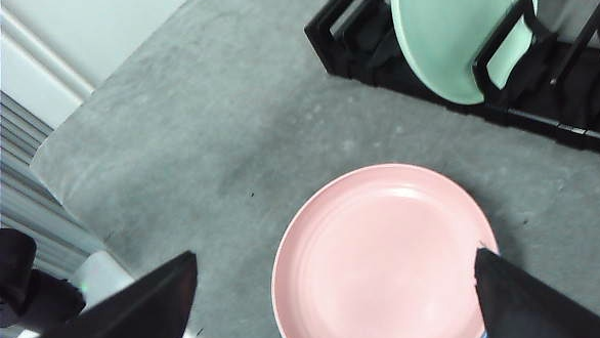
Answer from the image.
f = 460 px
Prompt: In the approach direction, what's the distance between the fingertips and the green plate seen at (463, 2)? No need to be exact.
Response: 0.38 m

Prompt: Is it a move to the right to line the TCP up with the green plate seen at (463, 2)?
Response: Yes

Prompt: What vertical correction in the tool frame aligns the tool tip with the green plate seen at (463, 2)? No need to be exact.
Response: 0.05 m up

